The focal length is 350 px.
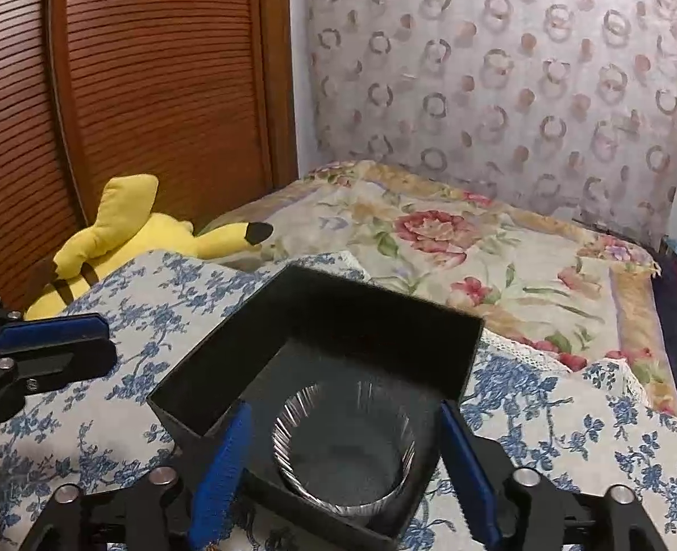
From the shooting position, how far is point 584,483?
138 millimetres

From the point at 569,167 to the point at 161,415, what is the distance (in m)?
2.003

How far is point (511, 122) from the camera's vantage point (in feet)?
5.137

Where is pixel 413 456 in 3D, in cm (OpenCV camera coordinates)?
(4.1, 9.6, 16.7)

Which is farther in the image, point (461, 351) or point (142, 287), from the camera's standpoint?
point (142, 287)

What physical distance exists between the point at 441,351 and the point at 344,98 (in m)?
2.083

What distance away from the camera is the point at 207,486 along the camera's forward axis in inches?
2.72

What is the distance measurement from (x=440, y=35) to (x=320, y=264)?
1.587m

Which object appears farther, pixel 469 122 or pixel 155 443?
pixel 469 122

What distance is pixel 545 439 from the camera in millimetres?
168

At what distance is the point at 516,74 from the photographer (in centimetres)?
141.9

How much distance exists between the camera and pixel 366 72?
179.6 centimetres

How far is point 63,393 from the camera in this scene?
0.206 meters

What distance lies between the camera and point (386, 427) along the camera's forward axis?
184 millimetres

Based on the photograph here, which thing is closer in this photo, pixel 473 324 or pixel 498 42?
pixel 473 324

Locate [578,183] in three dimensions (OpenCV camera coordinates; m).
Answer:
(1.273, -0.537, 1.520)

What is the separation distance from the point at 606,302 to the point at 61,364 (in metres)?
1.001
